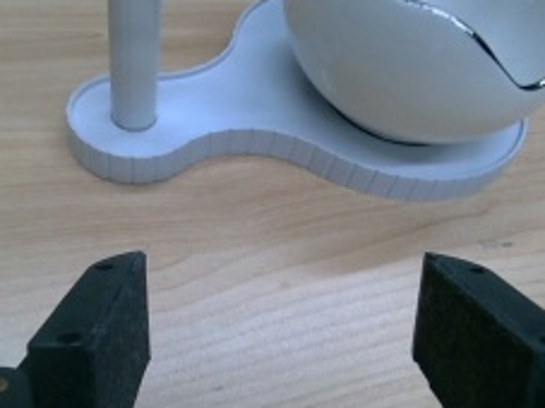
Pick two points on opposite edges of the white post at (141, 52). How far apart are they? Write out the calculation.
Real span ~ 1.8 cm
Endpoints: (111, 52), (159, 52)
Apparent span = 159 - 111 = 48 px
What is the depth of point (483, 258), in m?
0.241
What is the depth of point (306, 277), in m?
0.217
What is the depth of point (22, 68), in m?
0.258
